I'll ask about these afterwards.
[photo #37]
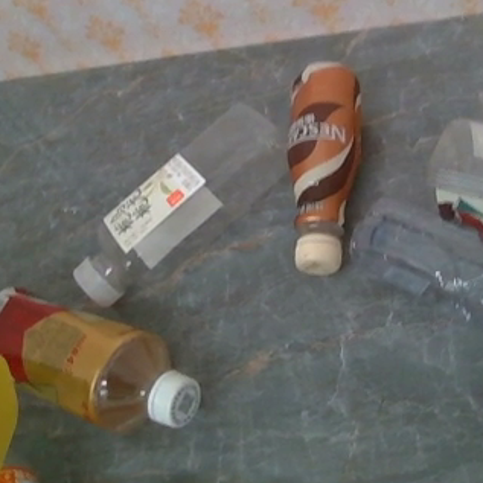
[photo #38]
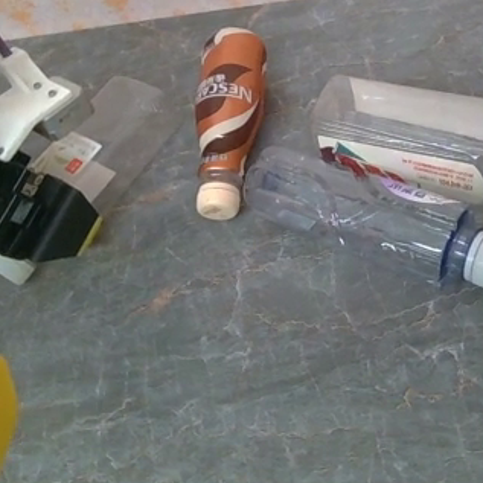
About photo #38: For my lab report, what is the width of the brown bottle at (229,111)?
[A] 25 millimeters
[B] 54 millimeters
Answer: B
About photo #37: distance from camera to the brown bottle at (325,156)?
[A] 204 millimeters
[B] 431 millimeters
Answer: B
